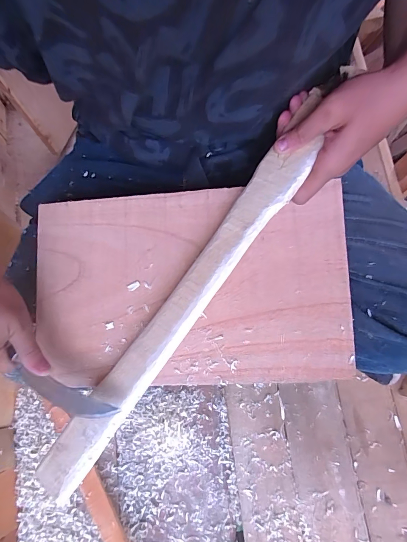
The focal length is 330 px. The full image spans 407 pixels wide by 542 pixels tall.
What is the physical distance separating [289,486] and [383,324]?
0.313 meters

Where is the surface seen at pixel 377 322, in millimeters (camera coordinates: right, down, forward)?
(173, 55, 334)

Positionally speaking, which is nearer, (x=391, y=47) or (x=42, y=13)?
(x=42, y=13)

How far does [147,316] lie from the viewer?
344 millimetres

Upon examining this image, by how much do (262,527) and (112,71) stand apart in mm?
588

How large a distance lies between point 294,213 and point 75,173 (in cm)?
29.3

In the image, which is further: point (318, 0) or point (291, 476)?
point (291, 476)

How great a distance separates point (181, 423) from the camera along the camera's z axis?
0.501 m

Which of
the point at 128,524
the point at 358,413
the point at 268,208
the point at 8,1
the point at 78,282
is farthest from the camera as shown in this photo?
the point at 358,413

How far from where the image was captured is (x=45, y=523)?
0.450m

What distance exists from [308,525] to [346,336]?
0.338 metres

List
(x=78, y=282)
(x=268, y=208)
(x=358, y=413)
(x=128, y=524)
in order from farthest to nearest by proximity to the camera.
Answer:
1. (x=358, y=413)
2. (x=128, y=524)
3. (x=78, y=282)
4. (x=268, y=208)

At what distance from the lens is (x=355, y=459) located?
490 millimetres

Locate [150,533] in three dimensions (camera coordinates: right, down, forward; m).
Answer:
(-0.079, 0.393, 0.452)

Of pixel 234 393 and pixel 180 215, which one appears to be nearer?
pixel 180 215

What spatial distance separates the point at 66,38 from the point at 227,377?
0.305m

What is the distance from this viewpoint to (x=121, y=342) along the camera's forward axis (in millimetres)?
341

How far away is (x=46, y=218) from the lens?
1.263ft

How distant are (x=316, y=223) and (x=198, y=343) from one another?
17.2 centimetres

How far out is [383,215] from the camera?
387 millimetres

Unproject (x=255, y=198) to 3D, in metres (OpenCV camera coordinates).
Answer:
(0.050, -0.068, 0.339)

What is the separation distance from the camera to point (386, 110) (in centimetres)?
30.6

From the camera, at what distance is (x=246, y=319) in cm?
33.5
